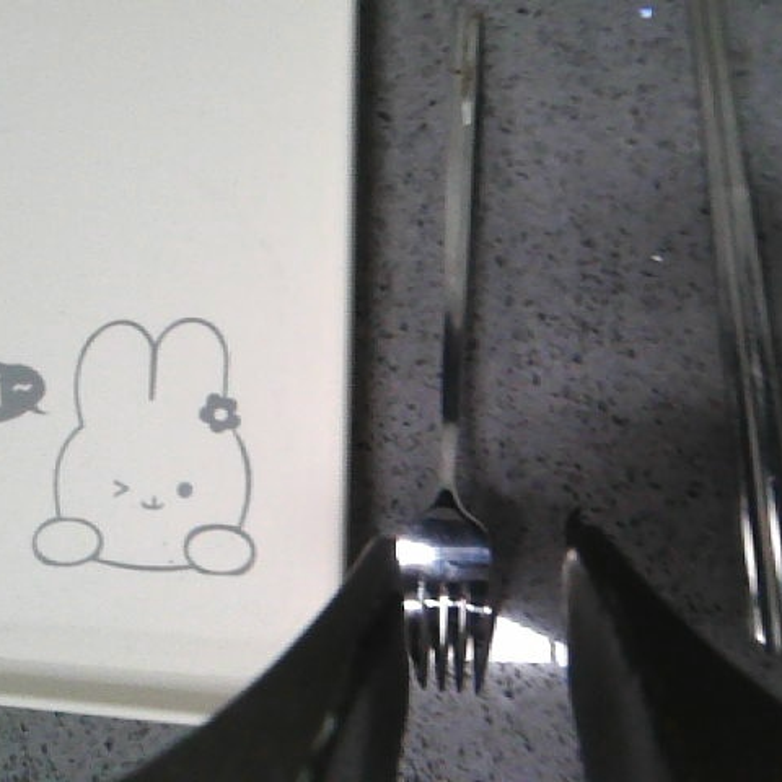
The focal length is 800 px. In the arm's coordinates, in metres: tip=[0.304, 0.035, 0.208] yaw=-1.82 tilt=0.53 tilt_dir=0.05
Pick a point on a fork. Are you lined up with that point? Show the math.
Fork: pixel (445, 557)
Where the gripper would land: (549, 544)
Offset right in the image ≈ -0.025 m
Offset up in the image ≈ -0.002 m
Image right, in the arm's axes = (cos(yaw), sin(yaw)) = (cos(-1.82), sin(-1.82)) = (-0.247, -0.969)
Image up, in the arm's axes = (-sin(yaw), cos(yaw)) = (0.969, -0.247)
Move = offset right · image right + offset up · image up = -0.025 · (-0.247, -0.969) + (-0.002) · (0.969, -0.247) = (0.004, 0.025) m
Goal = tip + move = (0.304, 0.035) + (0.004, 0.025) = (0.308, 0.060) m
Distance to move = √(0.004² + 0.025²) = 0.025 m
Lined up (within 0.02 m)? 0.025 ≥ 0.02, so no
